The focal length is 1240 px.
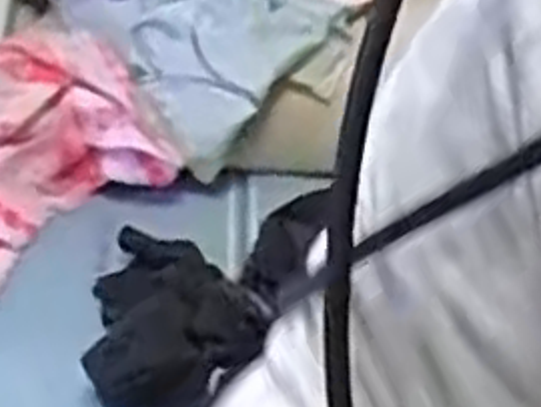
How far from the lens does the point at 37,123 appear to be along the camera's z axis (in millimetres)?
1456

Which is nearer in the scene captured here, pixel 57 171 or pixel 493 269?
pixel 493 269

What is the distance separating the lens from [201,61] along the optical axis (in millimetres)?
1467

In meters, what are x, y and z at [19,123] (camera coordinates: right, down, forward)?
(-0.297, -0.095, 1.451)

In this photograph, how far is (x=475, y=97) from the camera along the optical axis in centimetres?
24.0

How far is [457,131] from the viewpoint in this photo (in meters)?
0.244

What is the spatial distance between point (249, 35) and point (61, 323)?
15.90 inches

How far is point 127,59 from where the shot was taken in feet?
4.795

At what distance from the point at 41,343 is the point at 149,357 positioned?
21.4 centimetres

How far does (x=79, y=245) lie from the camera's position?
4.643 feet

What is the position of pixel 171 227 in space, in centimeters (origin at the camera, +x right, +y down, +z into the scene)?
(-11.4, 2.8, 142.4)

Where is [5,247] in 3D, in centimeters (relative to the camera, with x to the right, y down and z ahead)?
(-30.7, 5.1, 142.0)

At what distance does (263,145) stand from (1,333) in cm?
39.0

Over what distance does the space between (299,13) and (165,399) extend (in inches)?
21.15

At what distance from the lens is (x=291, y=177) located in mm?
1470

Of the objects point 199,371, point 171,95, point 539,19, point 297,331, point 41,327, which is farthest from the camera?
point 171,95

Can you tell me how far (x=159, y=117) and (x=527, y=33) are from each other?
4.105ft

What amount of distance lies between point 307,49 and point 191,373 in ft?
1.589

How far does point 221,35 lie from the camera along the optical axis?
4.794ft

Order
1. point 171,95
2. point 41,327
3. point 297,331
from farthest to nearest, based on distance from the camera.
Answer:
point 171,95
point 41,327
point 297,331

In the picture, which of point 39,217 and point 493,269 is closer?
point 493,269

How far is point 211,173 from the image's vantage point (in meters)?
1.498

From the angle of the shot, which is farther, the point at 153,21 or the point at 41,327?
the point at 153,21
